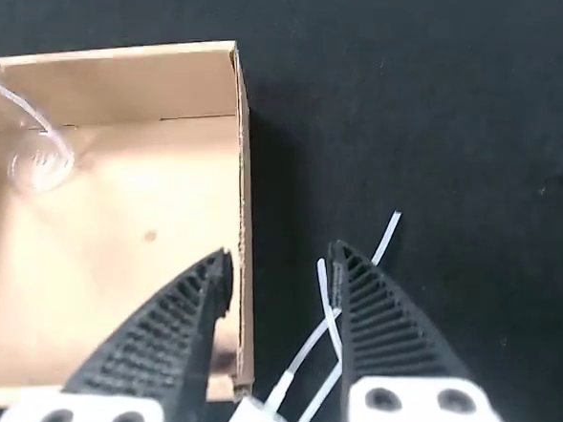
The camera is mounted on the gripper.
the surface at <528, 180> distance to camera (mm): 214
farthest of the surface at <69, 336> and the surface at <387, 385>: surface at <69, 336>
the surface at <527, 277> range from camera (mm): 198
more distant of the surface at <38, 73> / the surface at <86, 393>: surface at <38, 73>
